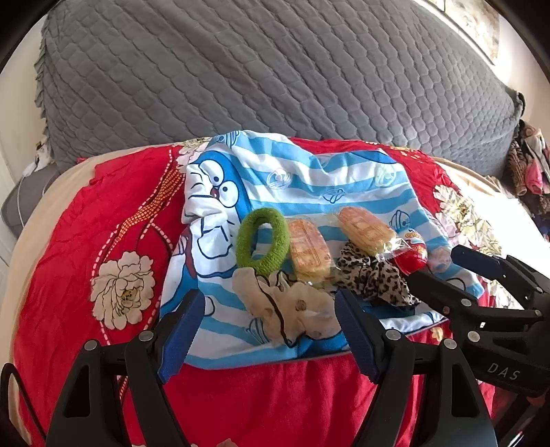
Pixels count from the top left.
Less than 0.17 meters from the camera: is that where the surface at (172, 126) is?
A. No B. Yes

A.

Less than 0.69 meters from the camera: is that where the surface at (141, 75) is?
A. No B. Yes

B.

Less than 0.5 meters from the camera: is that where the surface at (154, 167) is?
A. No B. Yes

B.

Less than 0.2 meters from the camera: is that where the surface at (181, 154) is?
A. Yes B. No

B.

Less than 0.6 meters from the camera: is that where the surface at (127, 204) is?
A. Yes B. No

A.

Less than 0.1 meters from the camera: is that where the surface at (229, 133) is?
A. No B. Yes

A.

